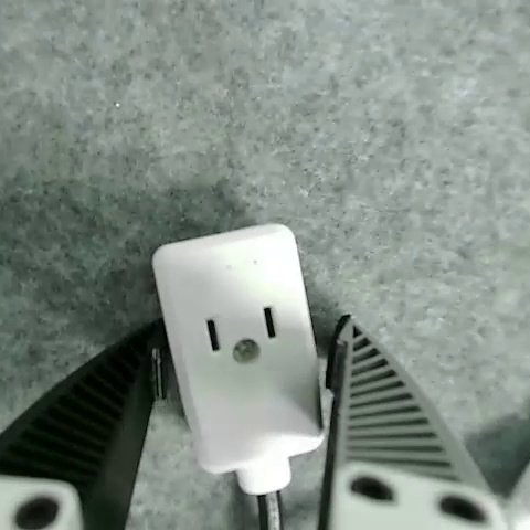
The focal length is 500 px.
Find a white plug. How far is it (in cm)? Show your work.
Location: (231, 289)
Opposite edges: (220, 234), (271, 490)
Size in pixels = √((271 - 220)² + (490 - 234)²) = 261 px
Physical size ≈ 5.4 cm
Distance from the camera = focal length · physical size / size in pixels = 500 · 5.4 / 261 = 10.3 cm
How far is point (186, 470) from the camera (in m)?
0.11
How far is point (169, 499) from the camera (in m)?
0.11
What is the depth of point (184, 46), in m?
0.11
